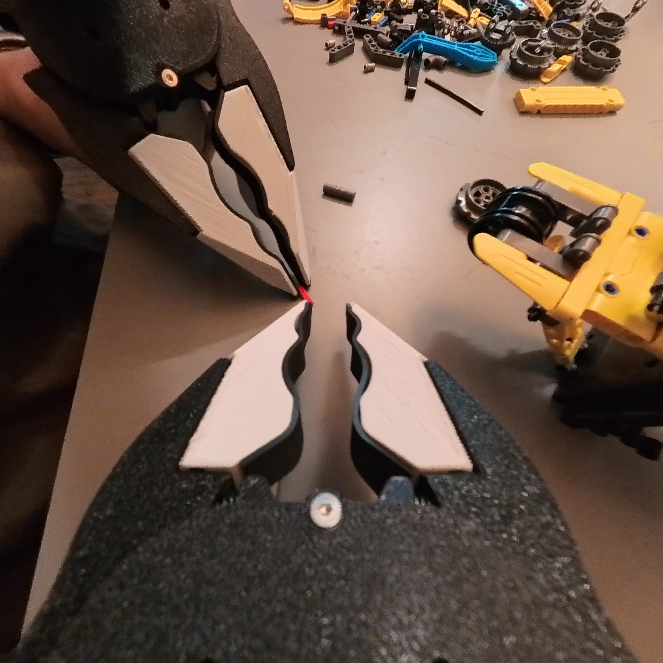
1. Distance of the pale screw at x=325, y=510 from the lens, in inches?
Its depth is about 2.1 inches.
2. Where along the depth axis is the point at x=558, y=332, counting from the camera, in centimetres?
It's roughly 14.5 centimetres from the lens.
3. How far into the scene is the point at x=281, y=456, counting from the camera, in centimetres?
It's 7.0 centimetres away.
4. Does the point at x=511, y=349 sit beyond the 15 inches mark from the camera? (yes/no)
No.
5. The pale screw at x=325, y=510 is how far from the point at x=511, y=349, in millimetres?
It's about 164 millimetres.
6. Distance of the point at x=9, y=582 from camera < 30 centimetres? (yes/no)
Yes.
